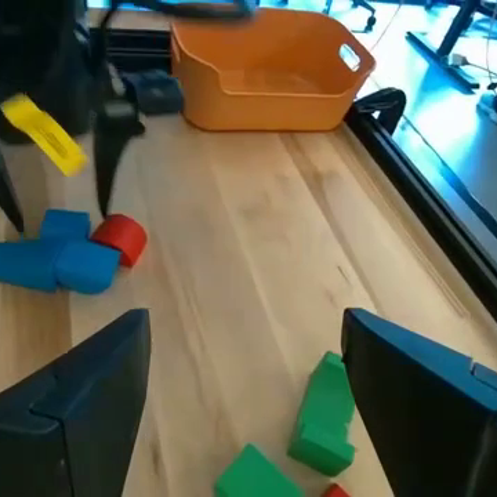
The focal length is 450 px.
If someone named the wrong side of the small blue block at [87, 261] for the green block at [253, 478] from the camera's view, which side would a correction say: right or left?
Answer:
right
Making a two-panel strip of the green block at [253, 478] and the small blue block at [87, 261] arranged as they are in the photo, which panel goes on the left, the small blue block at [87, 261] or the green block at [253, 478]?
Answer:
the small blue block
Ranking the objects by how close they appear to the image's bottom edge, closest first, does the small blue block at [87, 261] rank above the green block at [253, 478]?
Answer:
no
